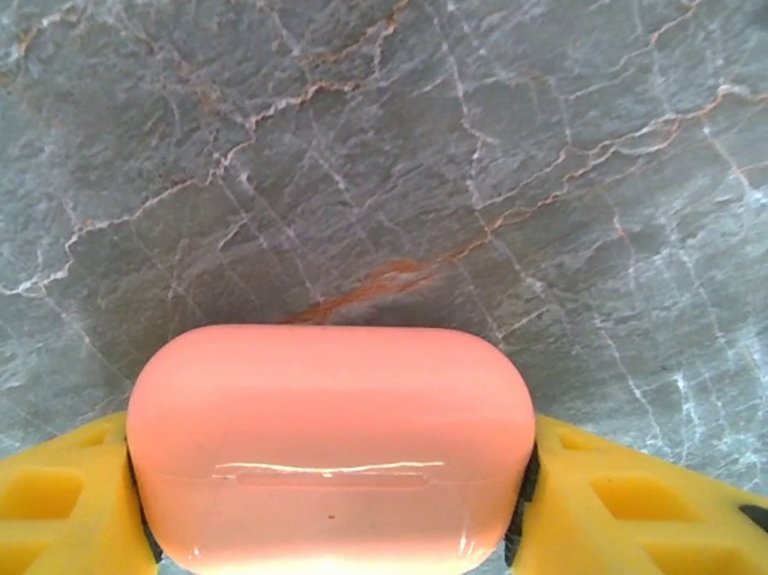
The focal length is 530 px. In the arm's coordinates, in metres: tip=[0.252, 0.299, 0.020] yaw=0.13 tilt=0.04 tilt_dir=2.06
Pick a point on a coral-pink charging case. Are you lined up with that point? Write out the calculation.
Coral-pink charging case: pixel (296, 449)
Going straight down, the gripper lands at: (341, 444)
Gap right in the image ~ -0.006 m
Gap up in the image ~ 0.017 m
Image right, in the arm's axes = (cos(yaw), sin(yaw)) = (cos(0.13), sin(0.13)) = (0.992, 0.130)
Image up, in the arm's axes = (-sin(yaw), cos(yaw)) = (-0.130, 0.992)
Move = gap right * image right + gap up * image up = -0.006 * (0.992, 0.130) + 0.017 * (-0.130, 0.992) = (-0.008, 0.016) m
Goal = tip + move = (0.252, 0.299) + (-0.008, 0.016) = (0.244, 0.315) m
Length of the move = sqrt((-0.008)**2 + 0.016**2) = 0.018 m
Lined up (within 0.02 m)? 0.018 < 0.02, so yes
